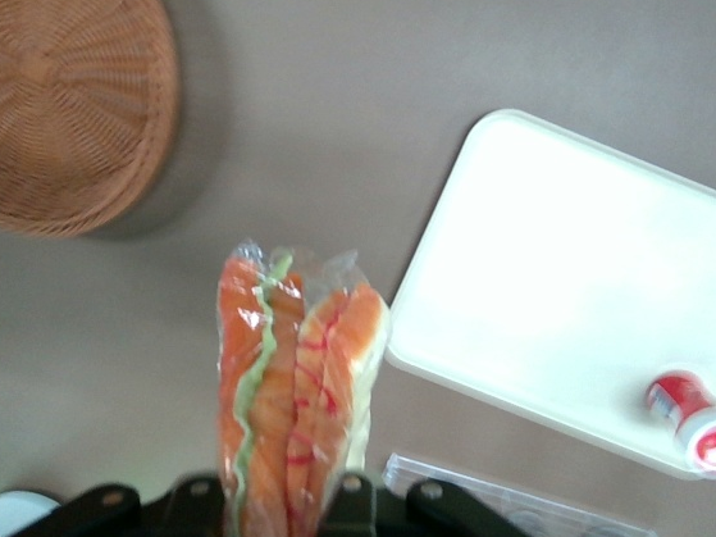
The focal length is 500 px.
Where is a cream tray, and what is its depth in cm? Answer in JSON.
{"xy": [580, 287], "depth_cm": 46.8}
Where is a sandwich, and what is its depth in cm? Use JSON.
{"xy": [300, 377], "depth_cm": 13.0}
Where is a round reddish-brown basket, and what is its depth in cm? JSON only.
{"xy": [49, 82], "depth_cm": 45.2}
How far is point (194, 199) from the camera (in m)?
0.486
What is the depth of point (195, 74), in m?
0.450
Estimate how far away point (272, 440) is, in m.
0.120
